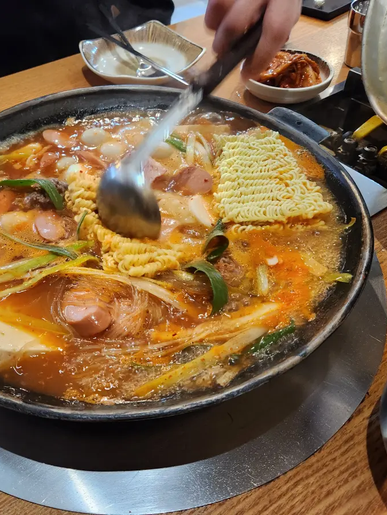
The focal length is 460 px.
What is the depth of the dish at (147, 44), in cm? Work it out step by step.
Edges: (93, 72), (195, 43)
Physical size across the line of sight ≈ 12.8 cm
Apparent size = √((195 − 93)² + (72 − 43)²) = 106 px
Distance = focal length × physical size / apparent size = 460 × 12.8 / 106 = 55.5 cm
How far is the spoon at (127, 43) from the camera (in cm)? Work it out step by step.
Edges: (103, 4), (147, 69)
Physical size across the line of sight ≈ 10.1 cm
Apparent size = √((147 − 103)² + (69 − 4)²) = 78 px
Distance = focal length × physical size / apparent size = 460 × 10.1 / 78 = 59.6 cm
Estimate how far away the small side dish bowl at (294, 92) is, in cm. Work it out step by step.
Edges: (245, 81), (331, 81)
Physical size across the line of sight ≈ 9.7 cm
Apparent size = 331 − 245 = 86 px
Distance = focal length × physical size / apparent size = 460 × 9.7 / 86 = 51.9 cm
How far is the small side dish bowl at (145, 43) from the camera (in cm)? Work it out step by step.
Edges: (79, 49), (205, 51)
Physical size across the line of sight ≈ 15.3 cm
Apparent size = √((205 − 79)² + (51 − 49)²) = 126 px
Distance = focal length × physical size / apparent size = 460 × 15.3 / 126 = 55.9 cm
